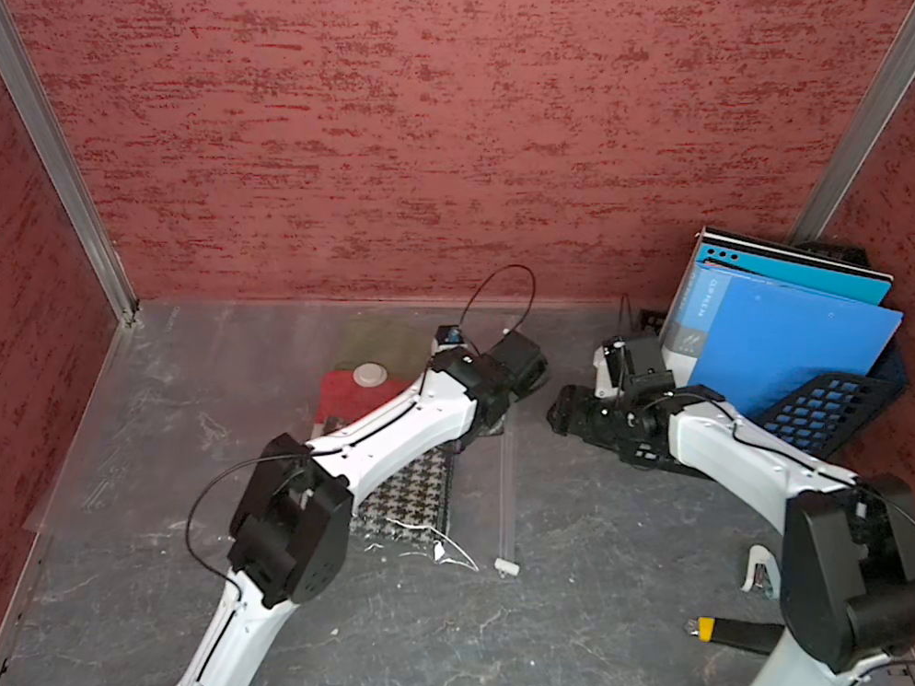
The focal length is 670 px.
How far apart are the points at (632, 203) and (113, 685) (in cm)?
101.7
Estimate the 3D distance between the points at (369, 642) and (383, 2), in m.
0.814
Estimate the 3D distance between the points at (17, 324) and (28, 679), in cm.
47.1
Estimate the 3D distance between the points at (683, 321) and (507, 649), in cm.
48.6
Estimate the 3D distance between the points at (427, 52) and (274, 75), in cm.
21.4
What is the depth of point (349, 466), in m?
0.574
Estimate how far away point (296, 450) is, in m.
0.574
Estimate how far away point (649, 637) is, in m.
0.863
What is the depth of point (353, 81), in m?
0.926
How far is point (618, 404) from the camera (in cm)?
80.1
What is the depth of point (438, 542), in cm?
90.3
